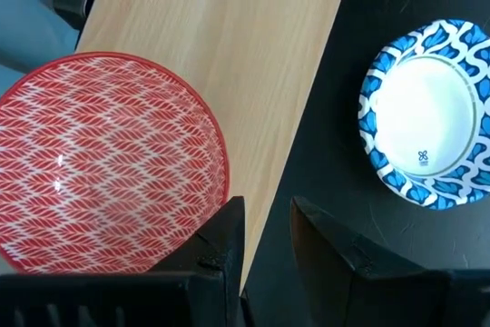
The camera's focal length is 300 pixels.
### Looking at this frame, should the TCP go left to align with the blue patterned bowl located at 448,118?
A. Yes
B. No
B.

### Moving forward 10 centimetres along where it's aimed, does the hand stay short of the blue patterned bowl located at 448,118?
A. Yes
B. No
A.

